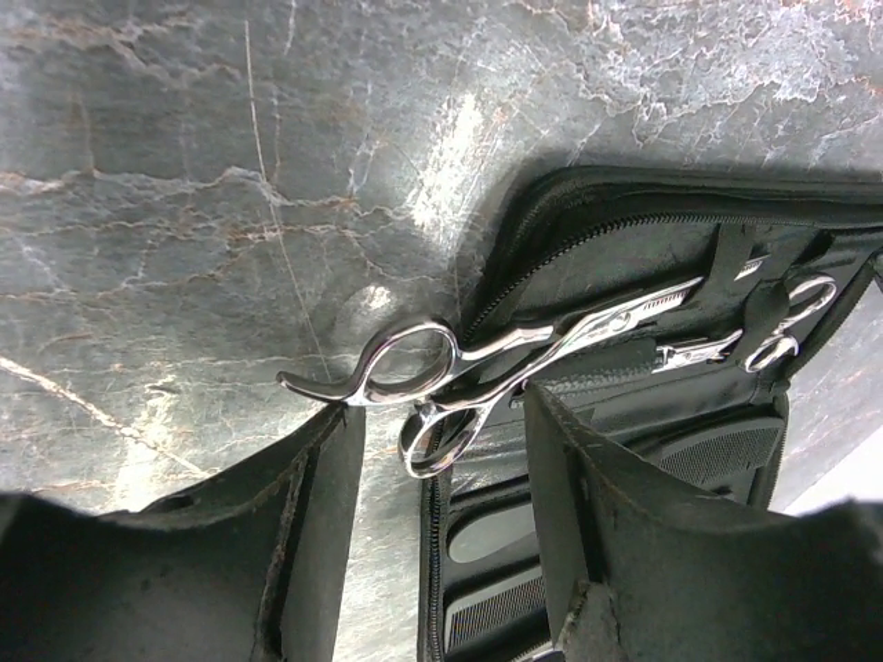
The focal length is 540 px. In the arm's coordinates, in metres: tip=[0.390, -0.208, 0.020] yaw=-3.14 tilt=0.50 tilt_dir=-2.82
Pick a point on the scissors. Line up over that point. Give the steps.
Scissors: at (780, 344)
Spot straight below the gripper: (433, 386)
Offset right in the image ≈ 0.167 m
Offset up in the image ≈ -0.050 m, ignoring height (the point only appears above the landing spot because of the viewpoint)
Image right, in the arm's axes = (cos(yaw), sin(yaw)) = (cos(-3.14), sin(-3.14)) = (-1.000, -0.002)
Image up, in the arm's axes = (-sin(yaw), cos(yaw)) = (0.002, -1.000)
Move = offset right * image right + offset up * image up = 0.167 * (-1.000, -0.002) + (-0.050) * (0.002, -1.000) = (-0.167, 0.050) m
Target = tip + move = (0.390, -0.208) + (-0.167, 0.050) = (0.223, -0.158) m
Distance to move = sqrt((-0.167)^2 + 0.050^2) = 0.174 m
Lined up before moving (within 0.02 m)? 0.174 >= 0.02, so no
